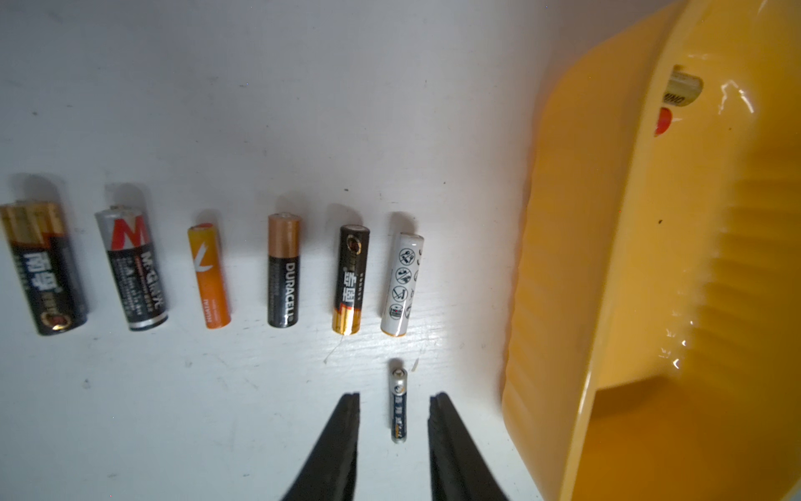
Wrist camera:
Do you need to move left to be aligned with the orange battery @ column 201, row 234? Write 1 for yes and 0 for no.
1

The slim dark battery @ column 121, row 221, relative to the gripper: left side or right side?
left

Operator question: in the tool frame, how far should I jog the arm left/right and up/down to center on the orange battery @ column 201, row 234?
8 centimeters left; 4 centimeters up

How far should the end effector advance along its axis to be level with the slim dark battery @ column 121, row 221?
~4 centimeters

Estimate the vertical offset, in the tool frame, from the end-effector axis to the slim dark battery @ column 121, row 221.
5 centimeters up

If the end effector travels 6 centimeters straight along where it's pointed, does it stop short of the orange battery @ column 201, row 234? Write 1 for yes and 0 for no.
0

